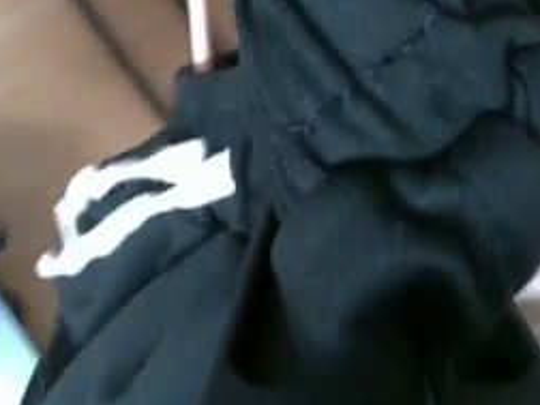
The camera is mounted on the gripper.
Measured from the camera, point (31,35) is 4.2 feet away.
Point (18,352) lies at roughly 3.1 feet from the camera.
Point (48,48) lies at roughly 4.2 feet from the camera.
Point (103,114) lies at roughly 4.2 feet from the camera.
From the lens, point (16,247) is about 3.9 feet away.
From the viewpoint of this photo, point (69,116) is 4.1 feet away.
